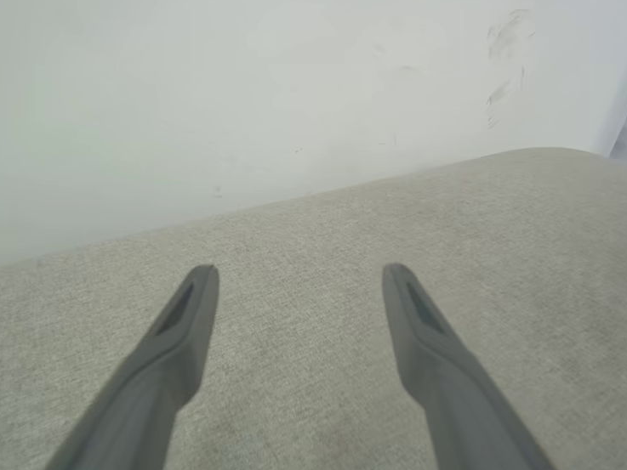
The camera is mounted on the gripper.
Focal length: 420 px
<question>Does the point at (x=316, y=312) appear deeper in the image than the point at (x=464, y=176)?</question>
<answer>No</answer>
<question>By how much does the camera's distance to the point at (x=18, y=336) exceed its distance to the point at (x=468, y=443)? Roughly is fine.</question>
<answer>About 15 centimetres further away.</answer>
<question>What depth does the camera see the point at (x=40, y=283) at? Roughly is fine.</question>
<answer>The depth is 25 centimetres.</answer>
<question>Would you say the point at (x=242, y=8) or the point at (x=582, y=302) is farther from the camera?</question>
<answer>The point at (x=242, y=8) lies farther out.</answer>
<question>How far is the point at (x=468, y=443) to the point at (x=18, y=336)? Roughly is fine.</question>
<answer>Looks like 23 centimetres.</answer>
